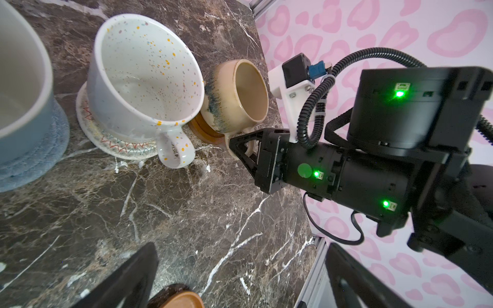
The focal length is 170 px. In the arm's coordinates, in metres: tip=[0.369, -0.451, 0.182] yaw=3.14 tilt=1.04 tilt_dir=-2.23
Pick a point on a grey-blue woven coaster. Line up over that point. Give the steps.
Grey-blue woven coaster: at (35, 162)
Where the gripper would land: (136, 229)
Gap right in the image: about -0.093 m
Gap up in the image: about 0.060 m
Image right, in the arm's axes = (cos(yaw), sin(yaw)) = (cos(3.14), sin(3.14)) = (-1.000, 0.002)
Image up, in the arm's axes = (-sin(yaw), cos(yaw)) = (-0.002, -1.000)
Move = gap right * image right + gap up * image up = -0.093 * (-1.000, 0.002) + 0.060 * (-0.002, -1.000) = (0.093, -0.060) m
Target = tip + move = (0.369, -0.451) + (0.093, -0.060) = (0.462, -0.511) m
Distance to move = sqrt(0.093^2 + (-0.060)^2) = 0.111 m
Lined up before the move (within 0.02 m)? 0.111 >= 0.02, so no
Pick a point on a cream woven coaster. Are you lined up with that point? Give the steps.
Cream woven coaster: at (120, 145)
Where the gripper would land: (136, 229)
Gap right in the image: about -0.032 m
Gap up in the image: about 0.089 m
Image right, in the arm's axes = (cos(yaw), sin(yaw)) = (cos(3.14), sin(3.14)) = (-1.000, 0.002)
Image up, in the arm's axes = (-sin(yaw), cos(yaw)) = (-0.002, -1.000)
Move = gap right * image right + gap up * image up = -0.032 * (-1.000, 0.002) + 0.089 * (-0.002, -1.000) = (0.032, -0.089) m
Target = tip + move = (0.369, -0.451) + (0.032, -0.089) = (0.401, -0.540) m
Distance to move = sqrt(0.032^2 + (-0.089)^2) = 0.095 m
Lined up (within 0.02 m)? 0.095 >= 0.02, so no
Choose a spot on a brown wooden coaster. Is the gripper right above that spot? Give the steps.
Brown wooden coaster: at (205, 130)
Where the gripper would land: (136, 229)
Gap right in the image: about 0.075 m
Gap up in the image: about 0.135 m
Image right, in the arm's axes = (cos(yaw), sin(yaw)) = (cos(3.14), sin(3.14)) = (-1.000, 0.002)
Image up, in the arm's axes = (-sin(yaw), cos(yaw)) = (-0.002, -1.000)
Move = gap right * image right + gap up * image up = 0.075 * (-1.000, 0.002) + 0.135 * (-0.002, -1.000) = (-0.075, -0.135) m
Target = tip + move = (0.369, -0.451) + (-0.075, -0.135) = (0.294, -0.586) m
Distance to move = sqrt((-0.075)^2 + (-0.135)^2) = 0.154 m
Lined up (within 0.02 m)? 0.154 >= 0.02, so no
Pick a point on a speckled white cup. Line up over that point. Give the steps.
Speckled white cup: at (144, 72)
Where the gripper would land: (136, 229)
Gap right in the image: about -0.027 m, after correcting for the viewing angle (in raw pixels, the point is right of the landing spot)
Gap up in the image: about 0.172 m
Image right, in the arm's axes = (cos(yaw), sin(yaw)) = (cos(3.14), sin(3.14)) = (-1.000, 0.002)
Image up, in the arm's axes = (-sin(yaw), cos(yaw)) = (-0.002, -1.000)
Move = gap right * image right + gap up * image up = -0.027 * (-1.000, 0.002) + 0.172 * (-0.002, -1.000) = (0.027, -0.172) m
Target = tip + move = (0.369, -0.451) + (0.027, -0.172) = (0.396, -0.623) m
Distance to move = sqrt(0.027^2 + (-0.172)^2) = 0.174 m
Lined up before the move (within 0.02 m)? 0.174 >= 0.02, so no
